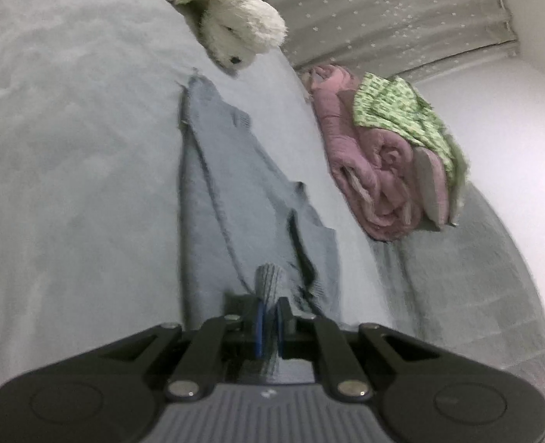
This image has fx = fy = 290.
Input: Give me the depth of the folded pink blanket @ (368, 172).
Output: approximately 0.931 meters
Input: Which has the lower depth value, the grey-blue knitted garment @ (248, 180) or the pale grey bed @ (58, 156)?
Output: the pale grey bed
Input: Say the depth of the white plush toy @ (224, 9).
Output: approximately 0.311 meters
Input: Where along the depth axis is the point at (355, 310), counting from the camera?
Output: approximately 0.530 meters
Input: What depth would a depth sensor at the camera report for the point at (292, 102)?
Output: approximately 0.789 meters
